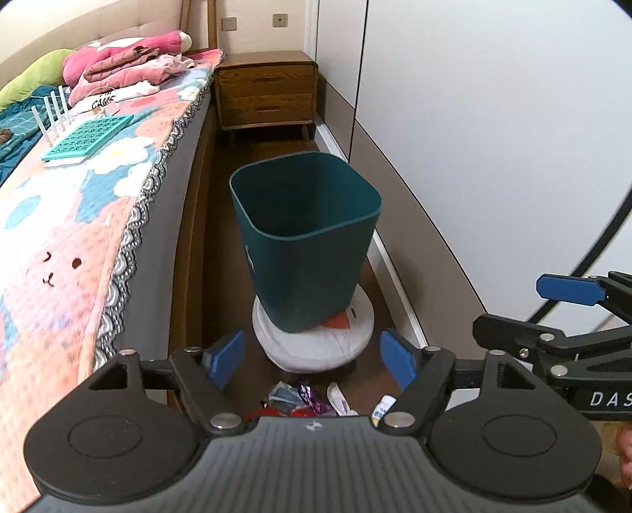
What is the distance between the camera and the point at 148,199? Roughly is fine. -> Depth: 0.43 metres.
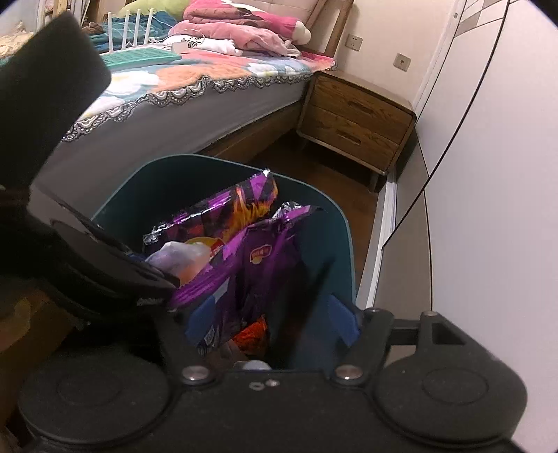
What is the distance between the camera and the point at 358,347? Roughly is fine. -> Depth: 0.07 metres.
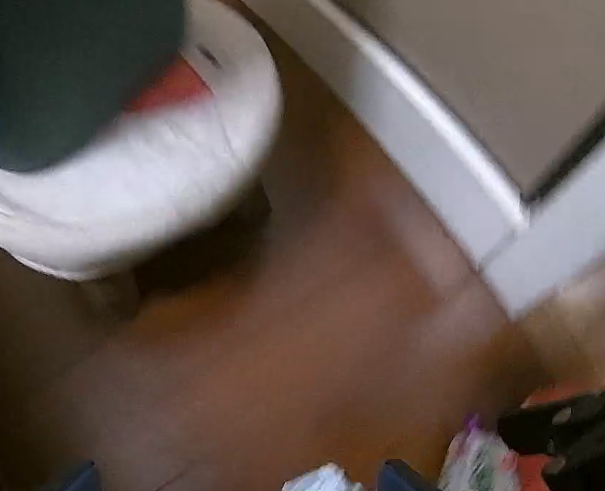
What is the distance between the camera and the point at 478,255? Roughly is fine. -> Depth: 0.54 metres.
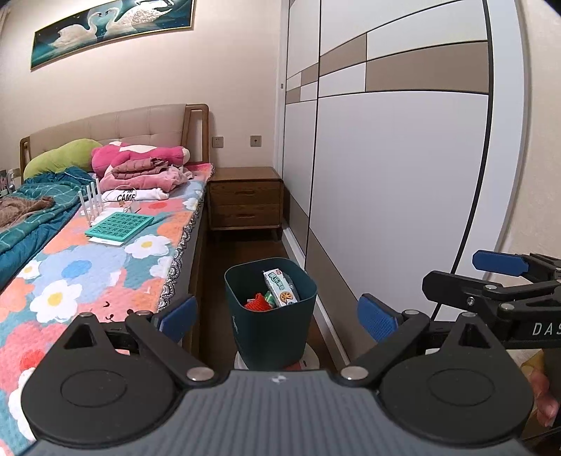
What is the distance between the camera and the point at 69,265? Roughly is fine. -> Depth: 0.63 metres.
